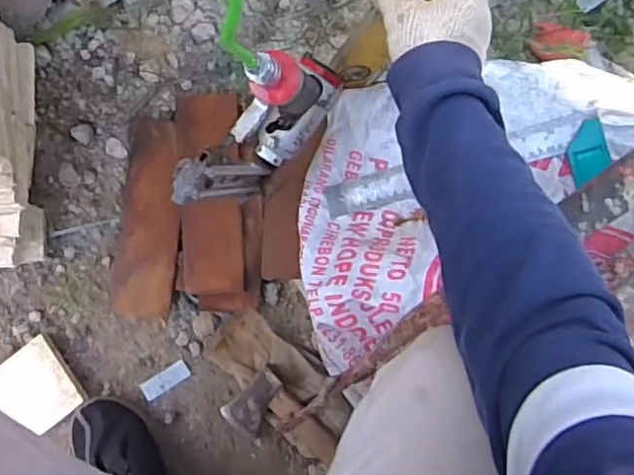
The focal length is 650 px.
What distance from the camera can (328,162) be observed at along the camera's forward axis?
750 mm

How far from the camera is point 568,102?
704mm

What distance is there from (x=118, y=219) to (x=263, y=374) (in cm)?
26.9

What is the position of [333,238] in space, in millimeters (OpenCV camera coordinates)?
(18, 2, 723)

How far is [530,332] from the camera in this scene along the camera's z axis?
405 mm

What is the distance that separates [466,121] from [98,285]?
525mm

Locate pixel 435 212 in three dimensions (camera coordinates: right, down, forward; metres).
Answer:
(0.094, -0.020, 0.519)

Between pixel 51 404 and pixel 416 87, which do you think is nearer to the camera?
pixel 416 87

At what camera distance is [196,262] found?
795mm

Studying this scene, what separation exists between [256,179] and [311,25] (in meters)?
0.271

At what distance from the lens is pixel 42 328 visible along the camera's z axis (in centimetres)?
80.9

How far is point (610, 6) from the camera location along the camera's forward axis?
79.8cm

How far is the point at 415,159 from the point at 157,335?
43.1cm

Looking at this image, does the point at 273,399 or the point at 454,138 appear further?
the point at 273,399

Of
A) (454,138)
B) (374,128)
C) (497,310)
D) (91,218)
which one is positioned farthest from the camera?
(91,218)

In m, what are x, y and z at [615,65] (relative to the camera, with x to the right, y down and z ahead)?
(0.369, -0.213, 0.812)

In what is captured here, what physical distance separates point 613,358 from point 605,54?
1.803 ft

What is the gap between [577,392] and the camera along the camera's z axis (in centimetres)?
35.7

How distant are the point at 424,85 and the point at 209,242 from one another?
1.196 ft

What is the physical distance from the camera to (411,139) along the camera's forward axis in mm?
544

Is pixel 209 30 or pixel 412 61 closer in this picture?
pixel 412 61

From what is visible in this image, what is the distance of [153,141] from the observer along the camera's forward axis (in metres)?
0.815

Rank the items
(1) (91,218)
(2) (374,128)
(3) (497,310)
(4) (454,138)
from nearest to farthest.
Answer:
(3) (497,310)
(4) (454,138)
(2) (374,128)
(1) (91,218)
